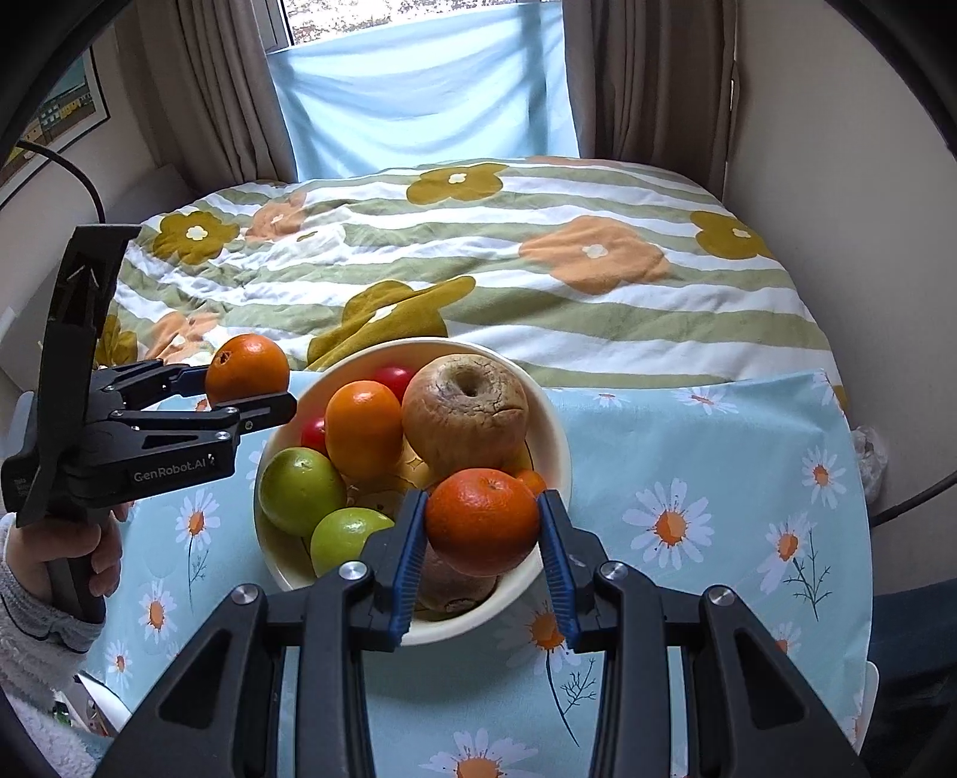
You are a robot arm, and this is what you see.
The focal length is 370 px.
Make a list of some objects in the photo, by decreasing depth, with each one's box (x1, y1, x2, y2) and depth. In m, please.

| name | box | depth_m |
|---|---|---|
| striped floral bedding | [96, 157, 839, 387] | 0.588 |
| red tomato | [372, 366, 415, 402] | 0.249 |
| red tomato | [300, 417, 328, 455] | 0.229 |
| cream bowl | [254, 338, 571, 645] | 0.188 |
| green lime | [258, 447, 346, 537] | 0.184 |
| brown wrinkled apple | [402, 354, 529, 477] | 0.181 |
| green lime | [310, 507, 394, 576] | 0.164 |
| brown wrinkled apple | [417, 545, 498, 615] | 0.162 |

